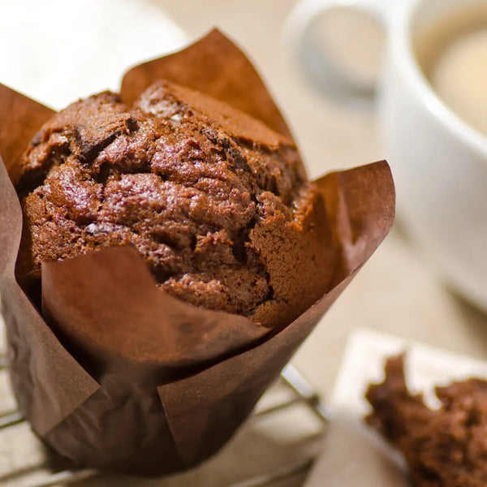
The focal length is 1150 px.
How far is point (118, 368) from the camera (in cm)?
24.9
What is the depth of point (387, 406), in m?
0.309
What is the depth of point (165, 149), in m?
0.256
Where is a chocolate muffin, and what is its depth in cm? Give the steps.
Location: (178, 200)
Opposite edges: (25, 152), (332, 254)
Size in the image = √((332 - 25)² + (254 - 152)²) = 324 px
Real size ≈ 7.2 cm
Distance = focal length × real size / size in the image = 1150 × 7.2 / 324 = 25.6 cm
